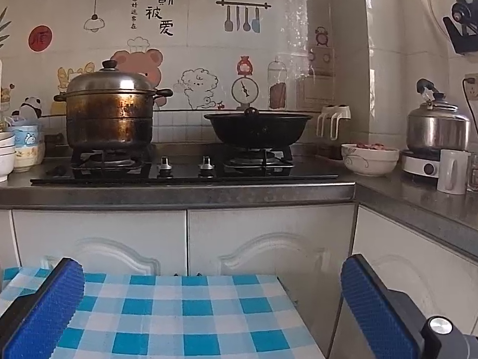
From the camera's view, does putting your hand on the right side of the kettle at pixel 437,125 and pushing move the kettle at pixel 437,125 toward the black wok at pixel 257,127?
Yes
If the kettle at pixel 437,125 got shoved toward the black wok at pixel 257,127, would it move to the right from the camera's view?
No
